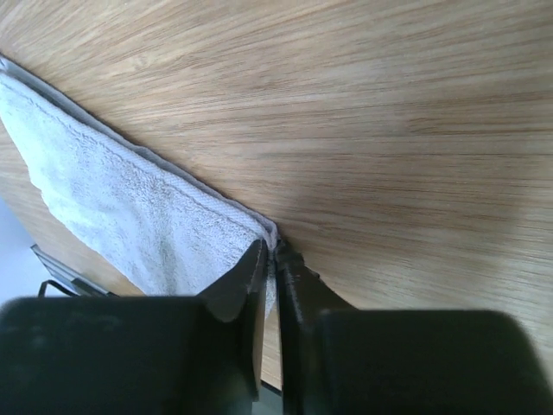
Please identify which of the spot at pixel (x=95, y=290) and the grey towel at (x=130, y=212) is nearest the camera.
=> the grey towel at (x=130, y=212)
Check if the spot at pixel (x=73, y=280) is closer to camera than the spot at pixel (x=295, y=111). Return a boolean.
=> false
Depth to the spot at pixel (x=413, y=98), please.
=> 8.3 cm
